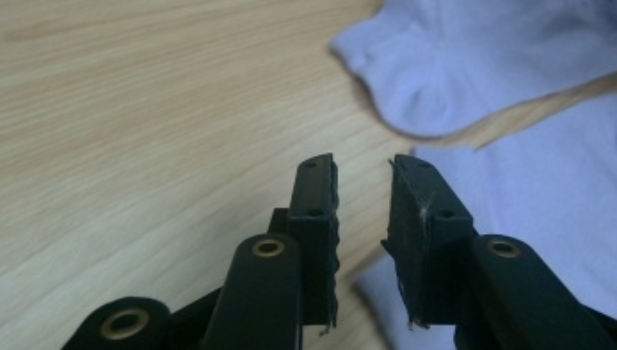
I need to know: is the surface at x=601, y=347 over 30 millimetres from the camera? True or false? true
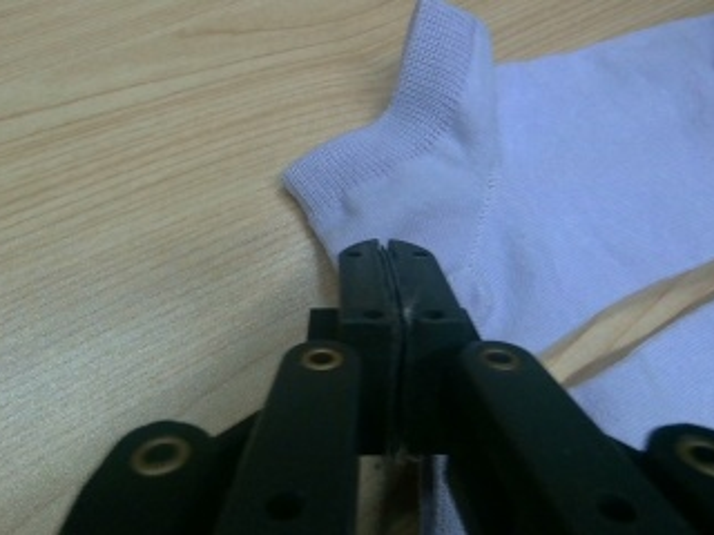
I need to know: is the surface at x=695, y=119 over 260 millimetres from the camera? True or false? false
